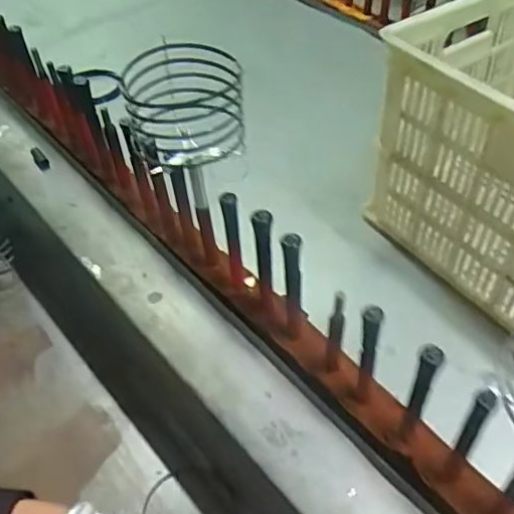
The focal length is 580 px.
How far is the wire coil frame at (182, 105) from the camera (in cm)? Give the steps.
Opposite edges: (186, 42), (186, 167)
True size ≈ 13.7 cm
Size in pixels = 167 − 42 = 125 px
Distance = focal length × true size ÷ size in pixels = 580 × 13.7 ÷ 125 = 63.6 cm
